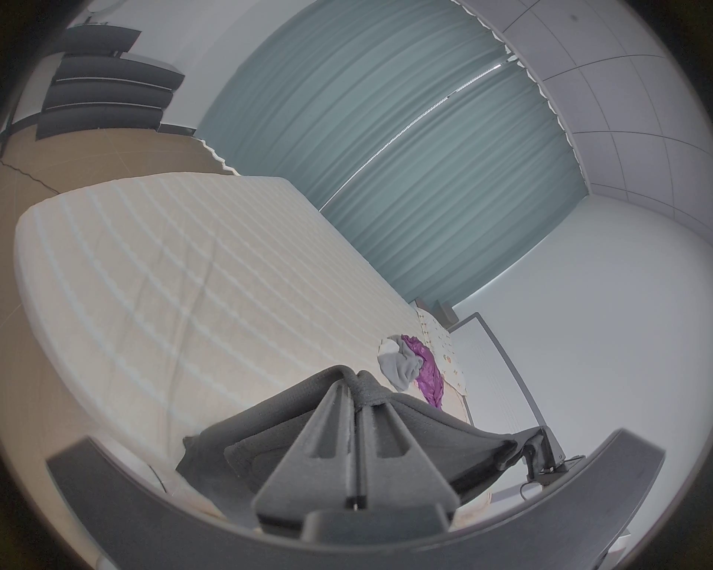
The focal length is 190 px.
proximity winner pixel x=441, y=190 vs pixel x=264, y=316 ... pixel x=264, y=316
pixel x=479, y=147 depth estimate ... 1.27 metres
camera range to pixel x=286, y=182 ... 1.26 metres
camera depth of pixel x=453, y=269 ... 1.83 metres
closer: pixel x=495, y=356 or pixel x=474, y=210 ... pixel x=495, y=356
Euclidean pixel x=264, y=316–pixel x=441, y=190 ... 1.69 metres
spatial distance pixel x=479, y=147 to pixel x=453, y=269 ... 1.18 metres
